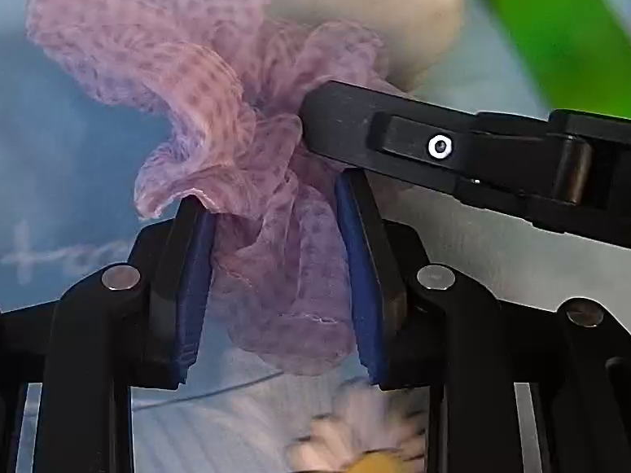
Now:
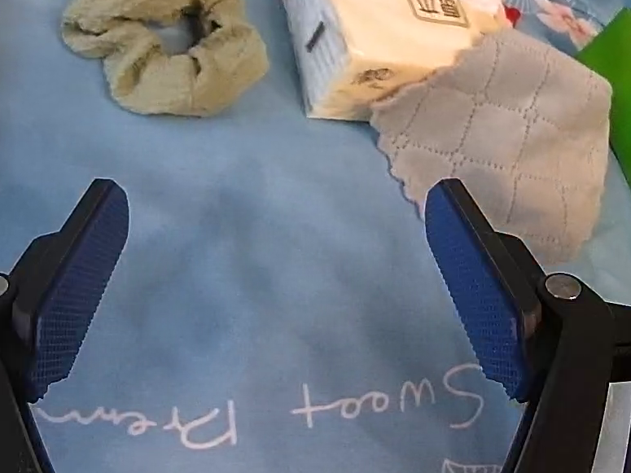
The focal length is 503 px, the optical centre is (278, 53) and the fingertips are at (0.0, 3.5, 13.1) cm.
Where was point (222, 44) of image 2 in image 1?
out of view
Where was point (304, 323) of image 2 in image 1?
[31, 146]
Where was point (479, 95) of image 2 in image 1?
out of view
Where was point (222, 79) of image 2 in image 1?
out of view
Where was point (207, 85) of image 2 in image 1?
out of view
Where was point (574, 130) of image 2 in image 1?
out of view
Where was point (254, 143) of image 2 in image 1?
out of view
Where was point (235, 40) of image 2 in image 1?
out of view
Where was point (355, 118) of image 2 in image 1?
out of view
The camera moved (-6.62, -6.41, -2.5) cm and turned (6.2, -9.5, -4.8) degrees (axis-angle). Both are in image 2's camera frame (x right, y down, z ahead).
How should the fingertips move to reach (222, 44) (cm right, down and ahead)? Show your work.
Same point in image 1: out of view, so can't triangulate
Depth by eye ≈ 23.0 cm
Right of the camera = (x - centre x) * depth / focal length = (222 - 278) * 23.0 / 503 = -2.6 cm
Down from the camera = (y - centre y) * depth / focal length = (44 - 53) * 23.0 / 503 = -0.4 cm
Offset = (right, down, depth) - fingertips = (-2.6, -0.4, 23.0) - (0.0, 3.5, 13.1) = (-2.6, -3.9, 9.9) cm
If I closed now, would that point be between the fingertips? no
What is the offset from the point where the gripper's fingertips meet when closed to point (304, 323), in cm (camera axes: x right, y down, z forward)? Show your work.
Same point in image 1: (31, 146)
Lens distortion: too large to triangulate
Depth by eye ≈ 17.2 cm
Right of the camera ≈ 1.0 cm
Down from the camera ≈ 10.3 cm
Offset = (right, down, depth) - fingertips = (1.0, 10.3, 17.2) - (0.0, 3.5, 13.1) = (1.0, 6.8, 4.1) cm
If I closed now, would that point be between the fingertips? no
